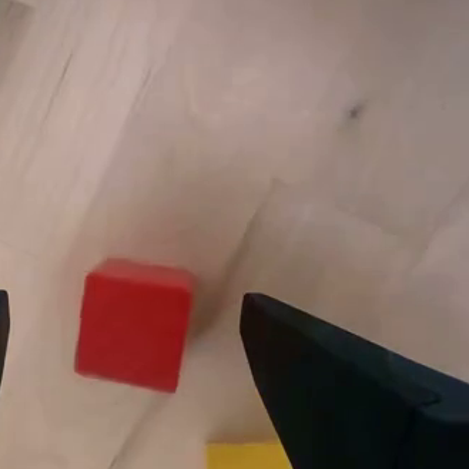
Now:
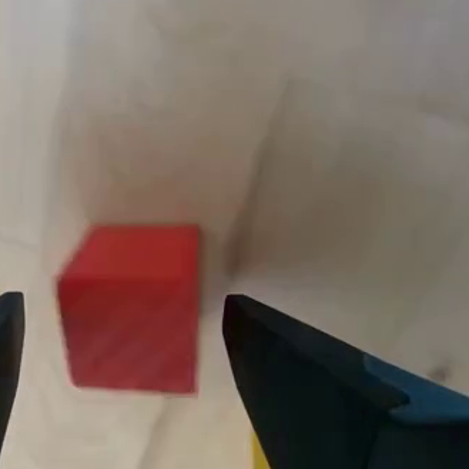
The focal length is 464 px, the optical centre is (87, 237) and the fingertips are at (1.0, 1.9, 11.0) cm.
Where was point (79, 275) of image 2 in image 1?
[98, 286]
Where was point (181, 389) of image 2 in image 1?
[166, 388]
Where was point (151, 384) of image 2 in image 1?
[142, 379]
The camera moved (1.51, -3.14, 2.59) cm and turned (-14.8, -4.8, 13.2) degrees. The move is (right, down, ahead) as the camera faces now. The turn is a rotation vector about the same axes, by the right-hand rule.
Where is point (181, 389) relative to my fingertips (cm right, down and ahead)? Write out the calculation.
Same point in image 1: (166, 388)
Lens distortion: small
Without the rotation = (166, 388) rotated by (14.8, 4.8, -13.2) degrees = (221, 240)
Shift in y = 240 − 389 = -149 px
Pixels from centre = 240 − 237 = 3 px
Depth = (focal length × move down − pixels from centre × move ahead) / shift = (464 × (-3.14) − 3 × 2.59) / (-149) = (-1456.96 − 7.77) / (-149) = -1464.73 / (-149) = 9.8 cm
Right of the camera = (x − centre x) × depth / focal length = (181 − 87) × 9.8 / 464 = 2.0 cm
Down from the camera = (y − centre y) × depth / focal length = (389 − 237) × 9.8 / 464 = 3.2 cm
From the fingertips = (right, down, depth) − fingertips = (2.0, 3.2, 9.8) − (1.0, 1.9, 11.0) = (1.0, 1.3, -1.2) cm
If I closed now, would that point be between the fingertips? yes
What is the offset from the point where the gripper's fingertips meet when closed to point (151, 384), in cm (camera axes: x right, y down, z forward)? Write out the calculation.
Same point in image 1: (142, 379)
Lens distortion: small
Without the rotation = (142, 379) rotated by (14.8, 4.8, -13.2) degrees = (196, 237)
Shift in y = 237 − 384 = -147 px
Pixels from centre = 237 − 237 = 0 px
Depth = (focal length × move down − pixels from centre × move ahead) / shift = (464 × (-3.14) − 0 × 2.59) / (-147) = (-1456.96 − 0) / (-147) = -1456.96 / (-147) = 9.9 cm
Right of the camera = (x − centre x) × depth / focal length = (151 − 87) × 9.9 / 464 = 1.4 cm
Down from the camera = (y − centre y) × depth / focal length = (384 − 237) × 9.9 / 464 = 3.1 cm
From the fingertips = (right, down, depth) − fingertips = (1.4, 3.1, 9.9) − (1.0, 1.9, 11.0) = (0.4, 1.2, -1.1) cm
If I closed now, would that point be between the fingertips? yes
